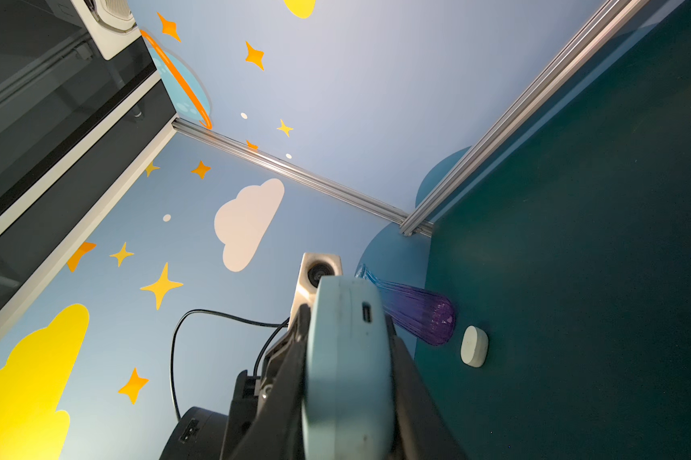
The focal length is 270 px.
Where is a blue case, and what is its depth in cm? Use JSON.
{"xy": [349, 397], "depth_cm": 7.1}
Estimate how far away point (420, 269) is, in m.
0.862
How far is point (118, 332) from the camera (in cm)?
66.9
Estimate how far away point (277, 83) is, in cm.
69.0
